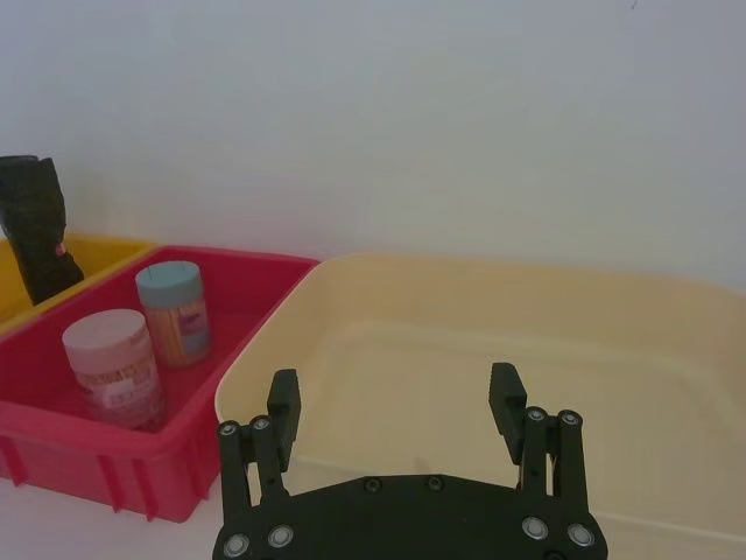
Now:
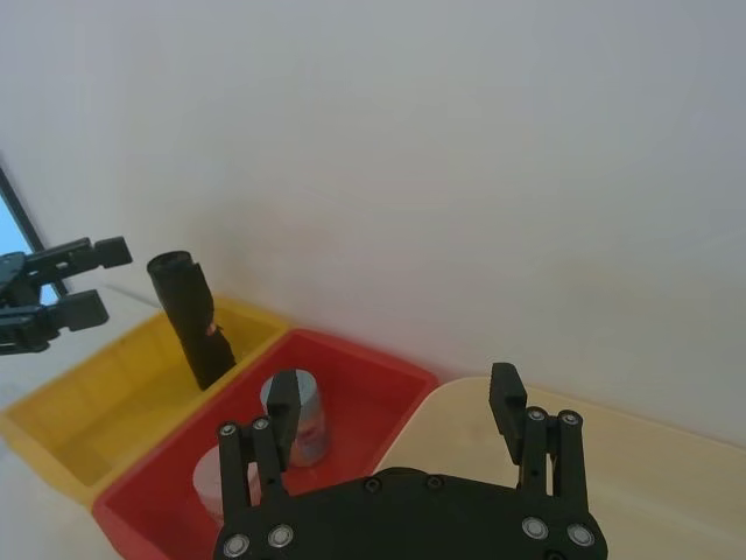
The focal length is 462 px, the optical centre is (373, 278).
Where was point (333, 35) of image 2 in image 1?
out of view
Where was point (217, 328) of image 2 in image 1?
[66, 252]
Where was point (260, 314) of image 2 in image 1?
[119, 240]
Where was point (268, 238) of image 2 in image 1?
[130, 151]
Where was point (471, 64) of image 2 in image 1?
out of view
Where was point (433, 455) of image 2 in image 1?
[320, 334]
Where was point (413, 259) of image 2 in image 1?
[289, 148]
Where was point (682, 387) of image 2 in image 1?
[519, 230]
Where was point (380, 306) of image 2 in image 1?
[256, 208]
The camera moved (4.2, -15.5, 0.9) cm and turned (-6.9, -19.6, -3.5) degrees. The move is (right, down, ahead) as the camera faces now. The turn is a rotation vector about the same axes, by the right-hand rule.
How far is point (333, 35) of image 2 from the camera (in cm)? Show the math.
In image 1: out of view, so can't triangulate
Depth ≈ 34.0 cm
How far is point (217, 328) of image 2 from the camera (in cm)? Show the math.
In image 1: (66, 252)
Lens distortion: small
Without the rotation = (66, 252) rotated by (6.9, 19.6, 3.5) degrees = (258, 191)
Disparity in y = 191 − 328 = -137 px
Pixels from centre = 191 − 278 = -87 px
Depth = (focal length × move down − pixels from centre × move ahead) / disparity = (462 × (-15.5) − (-87) × 0.9) / (-137) = (-7161 − (-78.3)) / (-137) = -7082.7 / (-137) = 51.7 cm
